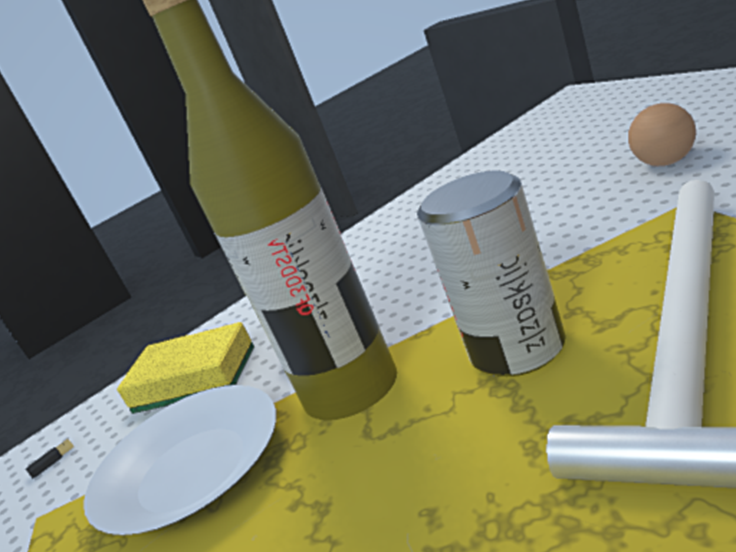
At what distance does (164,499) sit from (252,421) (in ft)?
0.26

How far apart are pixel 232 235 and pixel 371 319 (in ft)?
0.38

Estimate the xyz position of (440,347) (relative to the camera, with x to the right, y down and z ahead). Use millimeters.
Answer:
(54, 53, 518)

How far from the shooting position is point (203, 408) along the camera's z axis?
1.756 feet

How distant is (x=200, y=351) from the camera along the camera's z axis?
595 mm

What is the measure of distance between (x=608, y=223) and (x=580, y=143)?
220 millimetres

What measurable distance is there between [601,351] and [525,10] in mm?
1729

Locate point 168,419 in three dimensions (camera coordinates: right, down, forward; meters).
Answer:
(-0.158, 0.113, 0.536)

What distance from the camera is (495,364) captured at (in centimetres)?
45.1

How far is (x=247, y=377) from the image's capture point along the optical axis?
58.7 centimetres

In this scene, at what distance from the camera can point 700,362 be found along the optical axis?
0.38 meters

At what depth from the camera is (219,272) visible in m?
2.85

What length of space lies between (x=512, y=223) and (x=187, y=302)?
7.875 ft

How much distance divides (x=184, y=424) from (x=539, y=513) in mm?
293

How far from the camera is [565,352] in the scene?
458 millimetres

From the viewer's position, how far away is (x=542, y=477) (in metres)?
0.37

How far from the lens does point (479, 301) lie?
42.9cm

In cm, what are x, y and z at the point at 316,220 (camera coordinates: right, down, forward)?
(-3.3, -3.5, 43.6)
